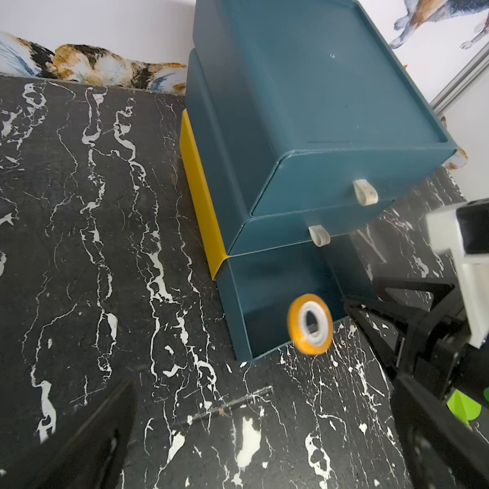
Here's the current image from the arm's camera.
How do I reposition the tool tip sideways and up or down so it's aimed at the yellow strip at pixel (194,170) (cm)? Use a full sentence.
Answer:
The sideways and vertical offset from the gripper's axis to the yellow strip at pixel (194,170) is 8.9 centimetres to the left and 0.5 centimetres up.
Lateral offset direction of the orange tape roll relative to the TCP: left or right? Use a full sentence.
Answer:
The lateral correction needed for the orange tape roll is to the right.
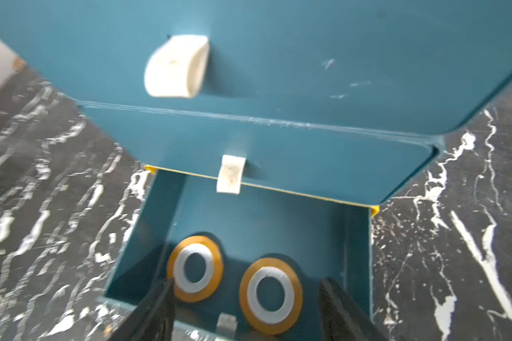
How do I reposition the tool tip sideways and up or down so it's aimed at the orange tape roll at pixel (190,291) (cm)? Use a full sentence.
Answer:
The sideways and vertical offset from the gripper's axis to the orange tape roll at pixel (190,291) is 5.5 centimetres to the left and 11.1 centimetres down.
